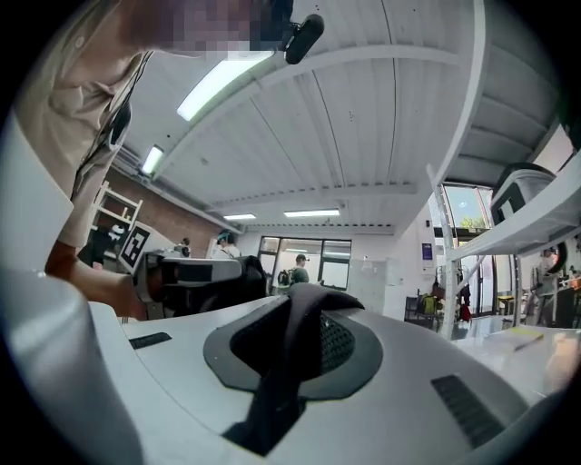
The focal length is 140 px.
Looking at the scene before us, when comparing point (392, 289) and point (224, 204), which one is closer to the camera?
point (392, 289)

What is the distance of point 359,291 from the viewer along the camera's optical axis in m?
3.010

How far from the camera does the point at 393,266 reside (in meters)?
2.875

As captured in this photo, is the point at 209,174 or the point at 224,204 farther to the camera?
the point at 224,204

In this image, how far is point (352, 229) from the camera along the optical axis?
3.972m

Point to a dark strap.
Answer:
(286, 364)

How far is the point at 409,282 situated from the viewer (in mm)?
2803

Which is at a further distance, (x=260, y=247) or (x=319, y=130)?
(x=260, y=247)

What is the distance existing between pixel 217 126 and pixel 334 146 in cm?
166.1

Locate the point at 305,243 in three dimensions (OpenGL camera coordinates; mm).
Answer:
(305, -379, -4793)

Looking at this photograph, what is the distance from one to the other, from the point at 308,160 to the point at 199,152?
6.492 ft

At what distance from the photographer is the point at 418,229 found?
10.245ft

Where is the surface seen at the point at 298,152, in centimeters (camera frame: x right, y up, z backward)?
(2.0, 118.5, -184.5)

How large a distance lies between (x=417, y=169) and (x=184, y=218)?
6248 mm

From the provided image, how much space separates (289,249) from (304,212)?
2442mm

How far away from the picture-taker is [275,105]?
1202mm

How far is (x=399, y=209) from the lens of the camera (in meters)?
2.617

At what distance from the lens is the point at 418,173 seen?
1611 mm
